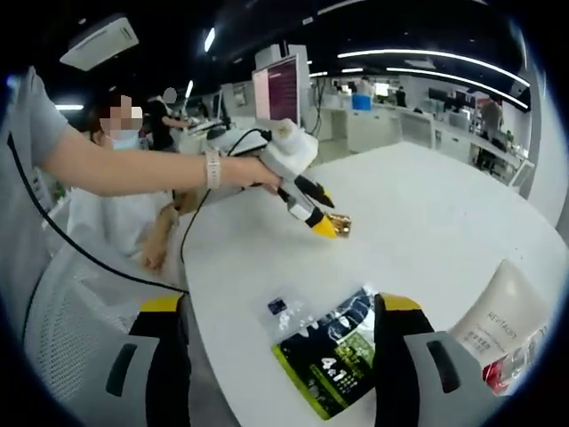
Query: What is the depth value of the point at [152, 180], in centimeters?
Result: 22.7
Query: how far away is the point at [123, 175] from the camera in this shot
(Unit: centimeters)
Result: 19.9
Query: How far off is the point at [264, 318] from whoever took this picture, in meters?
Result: 0.223
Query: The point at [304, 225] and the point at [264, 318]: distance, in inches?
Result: 8.1
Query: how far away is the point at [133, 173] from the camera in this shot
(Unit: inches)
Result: 8.2
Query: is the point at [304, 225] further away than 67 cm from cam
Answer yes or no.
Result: No.
